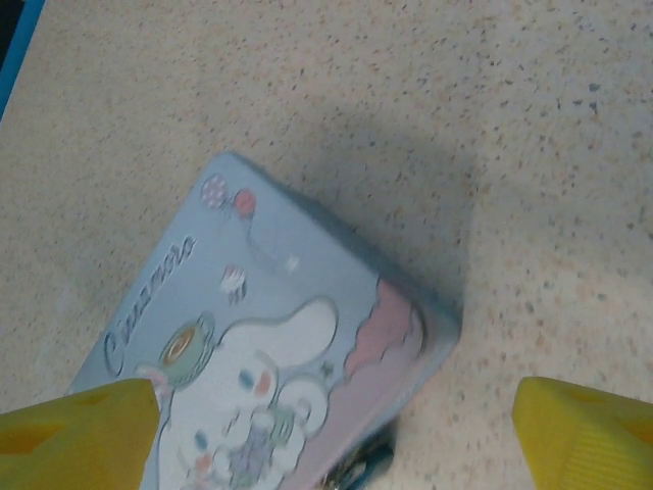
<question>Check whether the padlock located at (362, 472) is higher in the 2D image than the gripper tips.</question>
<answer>No.</answer>
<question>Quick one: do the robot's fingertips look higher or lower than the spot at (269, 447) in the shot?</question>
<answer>In the shot, the robot's fingertips appear higher than the spot at (269, 447).</answer>
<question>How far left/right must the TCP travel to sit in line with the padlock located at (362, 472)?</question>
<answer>14 mm to the right to line up with the padlock located at (362, 472).</answer>
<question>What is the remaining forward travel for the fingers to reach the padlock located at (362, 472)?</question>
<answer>47 mm.</answer>
